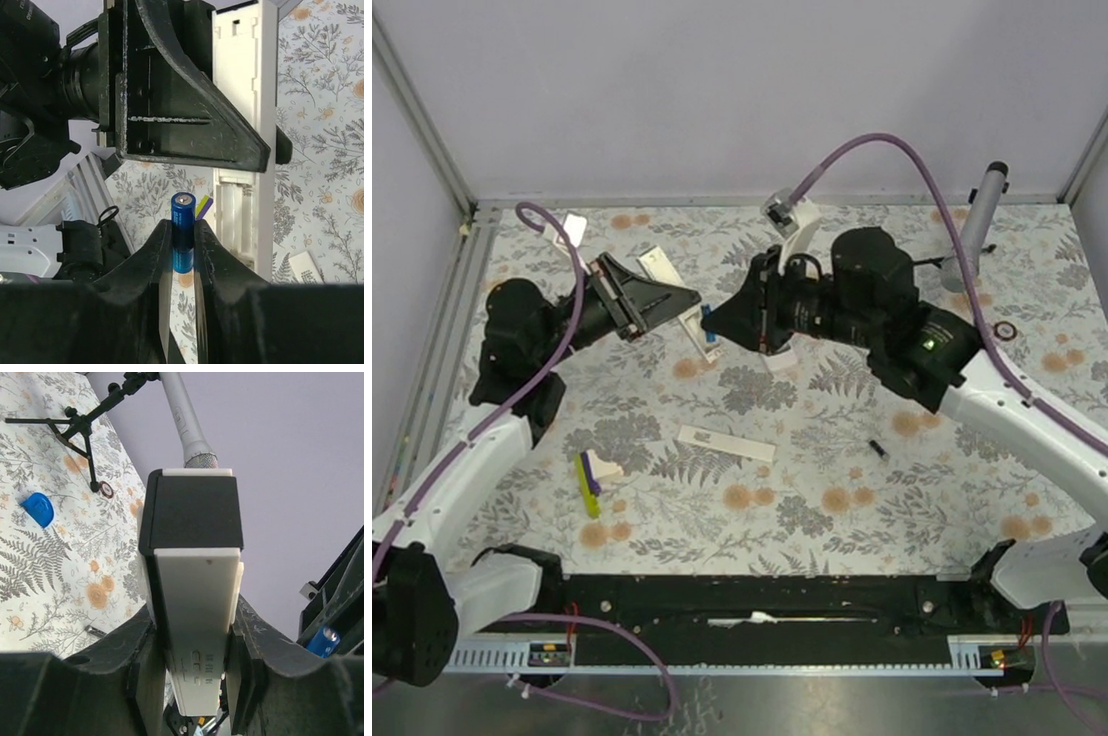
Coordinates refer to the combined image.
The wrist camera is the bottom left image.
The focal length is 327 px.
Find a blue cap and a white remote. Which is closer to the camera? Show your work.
Blue cap: pixel (38, 509), depth ≈ 48.1 cm
White remote: pixel (197, 577), depth ≈ 7.8 cm
Depths: 7.8 < 48.1
Answer: white remote
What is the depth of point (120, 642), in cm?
8.5
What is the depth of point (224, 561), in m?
0.073
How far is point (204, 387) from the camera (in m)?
0.779
